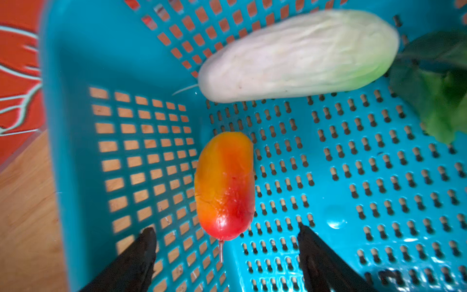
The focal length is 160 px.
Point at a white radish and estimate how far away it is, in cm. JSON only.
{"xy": [298, 55], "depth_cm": 10.0}
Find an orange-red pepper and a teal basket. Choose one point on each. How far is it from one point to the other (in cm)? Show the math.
Orange-red pepper: at (225, 186), depth ~ 11.5 cm
Teal basket: at (63, 76), depth ~ 9.0 cm
Difference in the image plane ~ 10.9 cm
Depth difference = 11.5 - 9.0 = 2.5 cm
Total distance = sqrt(difference in the image plane**2 + depth difference**2) = sqrt(10.9**2 + 2.5**2) = 11.2 cm
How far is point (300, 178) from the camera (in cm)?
14.2
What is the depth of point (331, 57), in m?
0.10
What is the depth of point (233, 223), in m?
0.12
